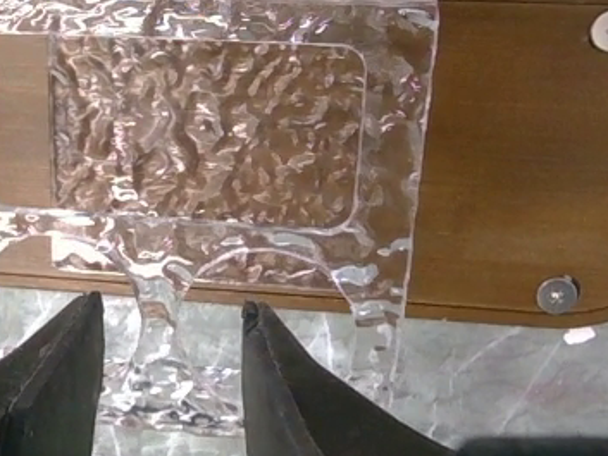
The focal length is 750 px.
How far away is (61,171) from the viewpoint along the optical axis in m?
0.15

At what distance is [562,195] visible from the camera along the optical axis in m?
0.23

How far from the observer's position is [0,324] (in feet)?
0.52

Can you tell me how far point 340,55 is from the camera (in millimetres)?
138

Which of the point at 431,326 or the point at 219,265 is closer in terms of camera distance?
the point at 219,265

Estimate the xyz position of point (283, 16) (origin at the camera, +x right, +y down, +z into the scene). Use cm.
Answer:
(-0.4, -3.8, 13.6)

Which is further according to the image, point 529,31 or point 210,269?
point 529,31

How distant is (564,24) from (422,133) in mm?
96

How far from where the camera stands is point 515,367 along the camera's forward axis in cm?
27.8

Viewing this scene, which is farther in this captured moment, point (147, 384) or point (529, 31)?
point (529, 31)

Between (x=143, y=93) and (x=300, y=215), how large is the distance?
3.9cm

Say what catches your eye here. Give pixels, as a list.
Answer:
- clear textured plastic holder (195, 121)

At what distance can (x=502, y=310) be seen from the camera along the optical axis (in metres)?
0.24

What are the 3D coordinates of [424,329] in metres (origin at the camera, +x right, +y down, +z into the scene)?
(0.042, 0.036, 0.274)

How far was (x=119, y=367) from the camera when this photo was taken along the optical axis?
162 mm

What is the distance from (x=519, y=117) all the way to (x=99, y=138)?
0.13m

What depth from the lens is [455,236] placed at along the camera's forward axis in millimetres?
236

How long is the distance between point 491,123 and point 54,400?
0.539 feet
